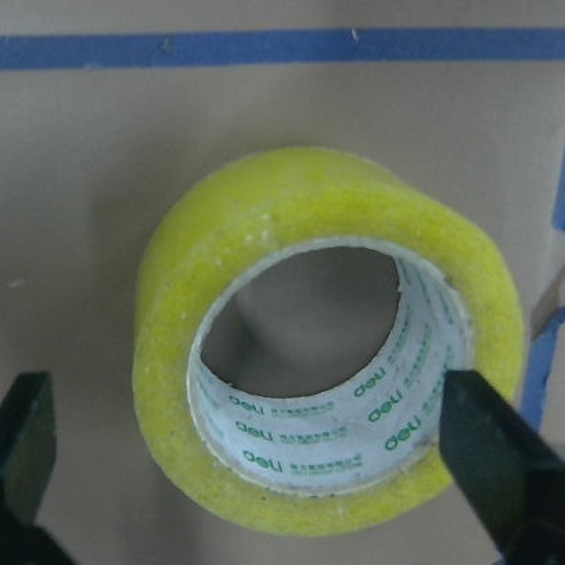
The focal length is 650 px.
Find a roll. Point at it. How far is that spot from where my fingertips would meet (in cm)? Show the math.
Where the fingertips would meet: pixel (246, 387), depth ≈ 15.9 cm
Roll: pixel (337, 460), depth ≈ 20.6 cm
Forward = object depth − fingertip depth = 20.6 − 15.9 = 4.7 cm
Right of the fingertips ≈ 3.2 cm
Down from the fingertips ≈ 3.5 cm
Straight-line distance = √(forward² + right² + down²) = √(4.7² + 3.2² + 3.5²) = 6.7 cm
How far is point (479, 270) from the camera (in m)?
0.174
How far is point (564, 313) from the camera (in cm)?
23.6
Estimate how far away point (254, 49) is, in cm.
19.7
